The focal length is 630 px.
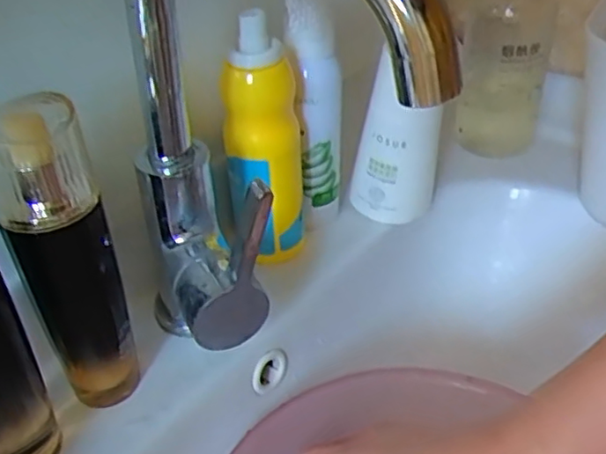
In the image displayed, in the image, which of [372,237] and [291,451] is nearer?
[291,451]

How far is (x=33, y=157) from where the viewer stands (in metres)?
0.257

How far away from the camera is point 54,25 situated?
321 mm

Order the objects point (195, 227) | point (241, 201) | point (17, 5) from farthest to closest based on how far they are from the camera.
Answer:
point (241, 201) → point (195, 227) → point (17, 5)

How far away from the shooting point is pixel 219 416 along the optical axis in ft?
1.225

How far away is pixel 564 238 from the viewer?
0.506m

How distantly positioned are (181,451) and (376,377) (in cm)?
13.5

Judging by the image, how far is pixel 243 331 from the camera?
1.110 ft

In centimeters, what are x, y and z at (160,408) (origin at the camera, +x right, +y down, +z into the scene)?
(-7.9, 10.1, 34.9)

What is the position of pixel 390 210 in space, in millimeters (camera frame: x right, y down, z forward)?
(65, -12, 470)

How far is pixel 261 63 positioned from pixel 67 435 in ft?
0.759

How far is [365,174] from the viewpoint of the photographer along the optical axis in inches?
18.33

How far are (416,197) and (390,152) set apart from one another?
1.74 inches

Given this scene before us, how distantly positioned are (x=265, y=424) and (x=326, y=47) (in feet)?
0.782

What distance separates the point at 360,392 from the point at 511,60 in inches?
11.07

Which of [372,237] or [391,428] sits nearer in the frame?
[391,428]

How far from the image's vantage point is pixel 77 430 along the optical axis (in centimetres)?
34.0

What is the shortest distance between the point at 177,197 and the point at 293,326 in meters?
0.129

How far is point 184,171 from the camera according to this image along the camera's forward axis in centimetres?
33.1

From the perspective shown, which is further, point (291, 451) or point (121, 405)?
point (291, 451)

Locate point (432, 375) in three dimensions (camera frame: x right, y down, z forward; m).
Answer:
(0.085, 0.098, 0.417)

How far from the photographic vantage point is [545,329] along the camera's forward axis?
0.504 meters

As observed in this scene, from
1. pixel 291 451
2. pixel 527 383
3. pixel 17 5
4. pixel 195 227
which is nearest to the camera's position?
pixel 17 5
